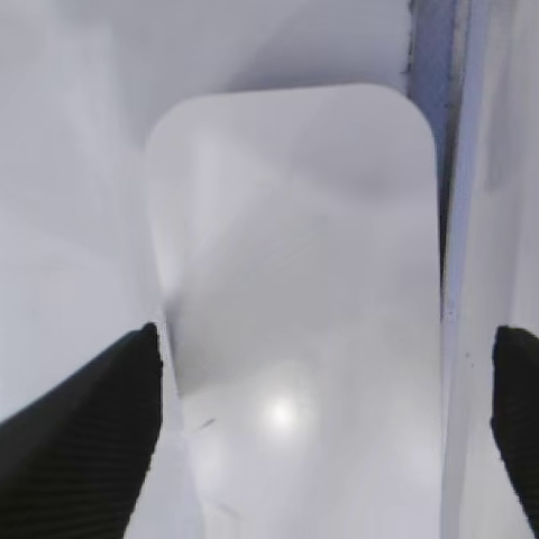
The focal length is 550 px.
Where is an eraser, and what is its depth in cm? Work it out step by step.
Location: (295, 282)
Edges: (169, 319), (439, 309)
Size in pixels = √((439 − 169)² + (319 − 309)²) = 270 px
Real size ≈ 6.2 cm
Distance = focal length × real size / size in pixels = 550 × 6.2 / 270 = 12.6 cm
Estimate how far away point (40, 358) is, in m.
0.15
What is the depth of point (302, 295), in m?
0.12
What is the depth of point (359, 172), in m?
0.12
